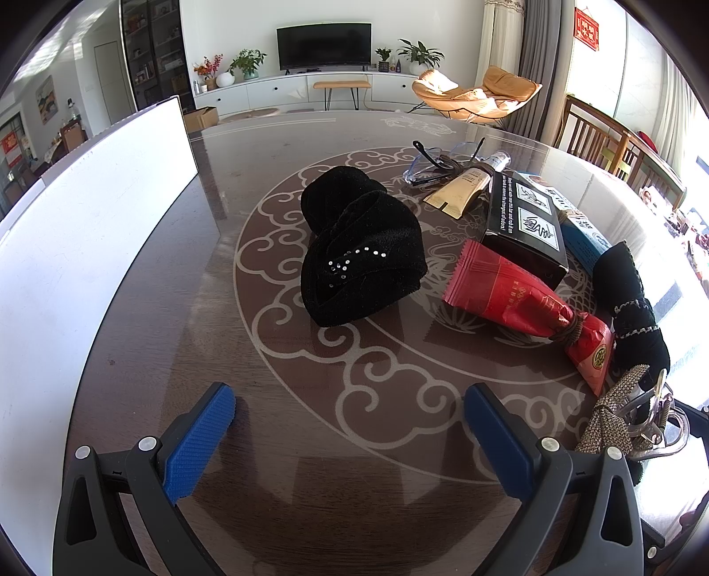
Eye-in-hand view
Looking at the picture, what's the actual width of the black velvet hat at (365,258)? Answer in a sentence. A grasp on the black velvet hat at (365,258) requires a jaw opening of about 5.4 centimetres.
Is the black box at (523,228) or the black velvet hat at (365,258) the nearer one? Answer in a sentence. From the camera's viewpoint, the closer of the black box at (523,228) and the black velvet hat at (365,258) is the black velvet hat.
